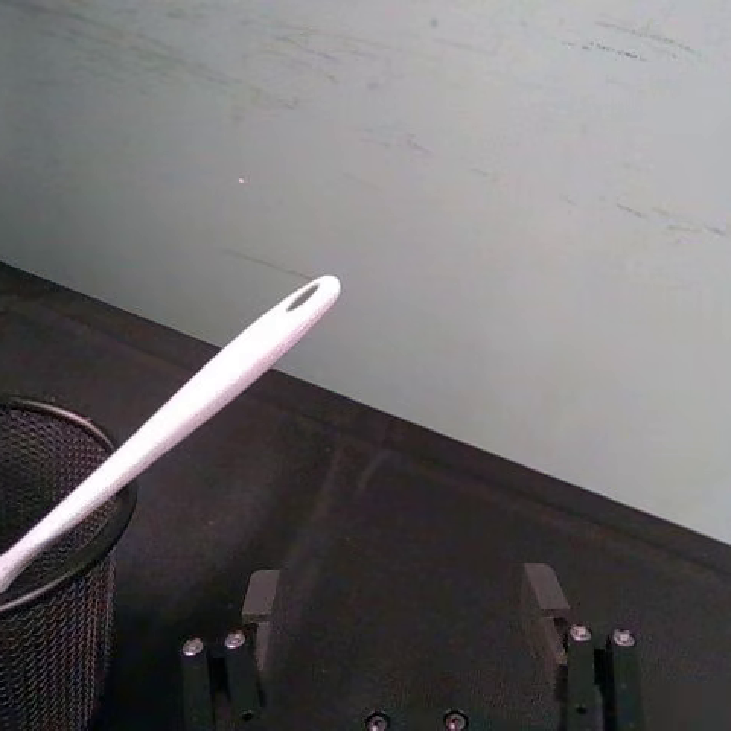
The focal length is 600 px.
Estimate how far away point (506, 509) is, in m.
0.37
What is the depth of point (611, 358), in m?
0.67
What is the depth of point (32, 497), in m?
0.22
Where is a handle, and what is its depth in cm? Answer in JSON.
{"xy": [277, 331], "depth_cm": 16.4}
